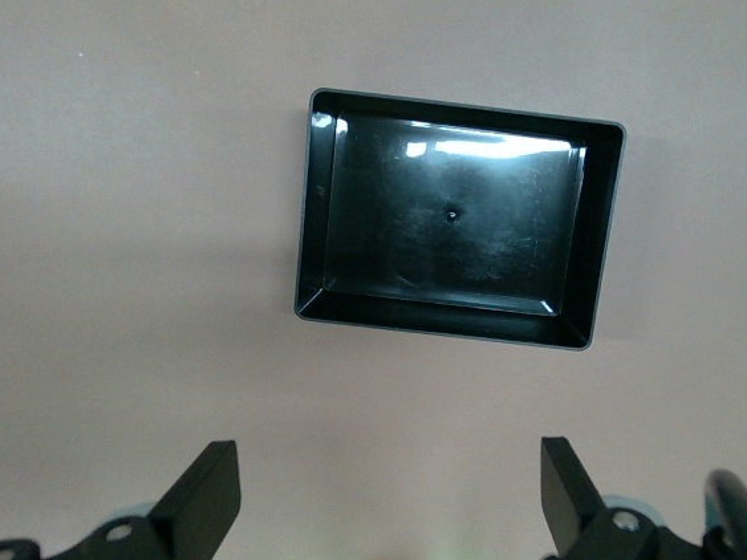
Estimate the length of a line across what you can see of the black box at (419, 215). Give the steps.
Actual size ≈ 33.6 cm
Edge pixels: (304, 202), (607, 238)
Apparent size = √((607 − 304)² + (238 − 202)²) = 305 px
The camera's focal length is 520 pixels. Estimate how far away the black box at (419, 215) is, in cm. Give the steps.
Distance from the camera = focal length × actual size ÷ apparent size = 520 × 33.6 ÷ 305 = 57.3 cm
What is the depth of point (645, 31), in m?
0.588
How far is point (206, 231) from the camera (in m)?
0.639
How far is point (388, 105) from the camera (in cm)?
55.1
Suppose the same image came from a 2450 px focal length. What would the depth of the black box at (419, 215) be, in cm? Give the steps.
Distance from the camera = focal length × actual size ÷ apparent size = 2450 × 33.6 ÷ 305 = 269.9 cm
